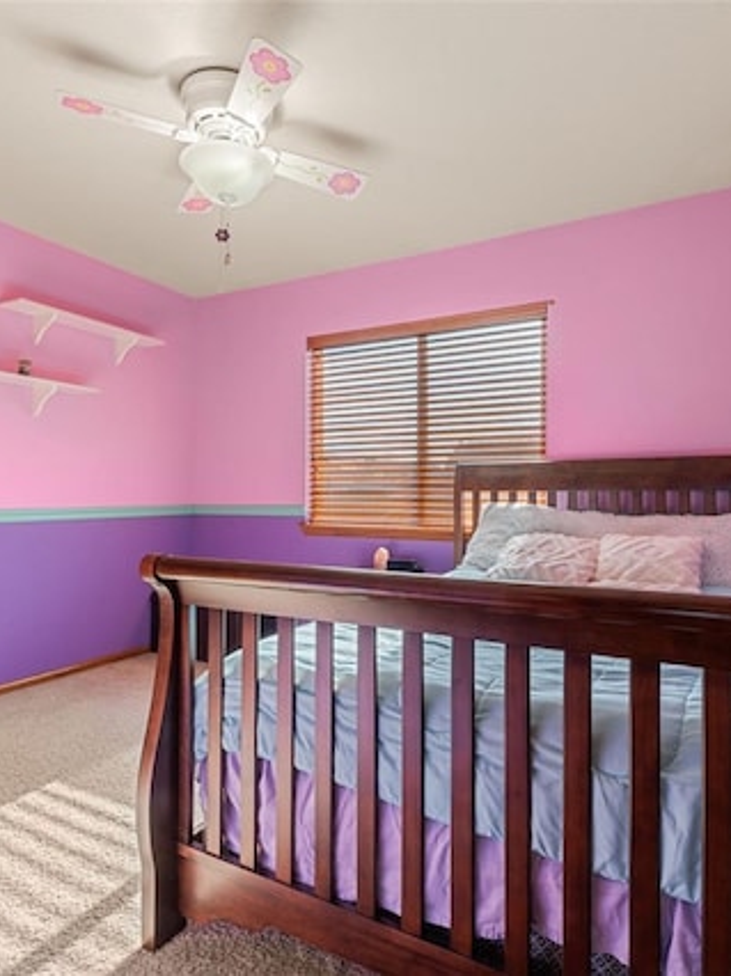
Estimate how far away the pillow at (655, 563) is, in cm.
218.6
